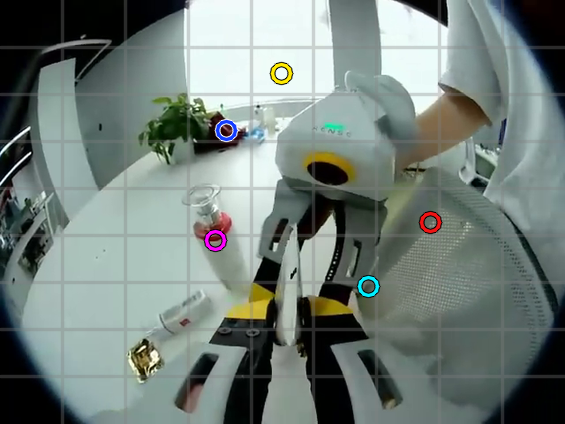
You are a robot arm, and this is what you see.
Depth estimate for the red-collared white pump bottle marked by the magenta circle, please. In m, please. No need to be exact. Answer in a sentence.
That's 0.19m.
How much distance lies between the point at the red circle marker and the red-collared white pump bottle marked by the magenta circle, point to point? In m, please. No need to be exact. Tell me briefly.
Best guess: 0.25m.
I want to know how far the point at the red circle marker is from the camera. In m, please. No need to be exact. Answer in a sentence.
It's roughly 0.17m from the lens.
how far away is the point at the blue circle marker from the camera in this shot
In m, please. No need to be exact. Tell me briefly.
Somewhere near 0.84m.
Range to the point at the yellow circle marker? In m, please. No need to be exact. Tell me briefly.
Maybe 1.75m.
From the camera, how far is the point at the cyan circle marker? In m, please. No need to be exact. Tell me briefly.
Maybe 0.25m.
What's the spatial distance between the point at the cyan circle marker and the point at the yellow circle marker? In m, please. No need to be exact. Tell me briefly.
roughly 2.31m
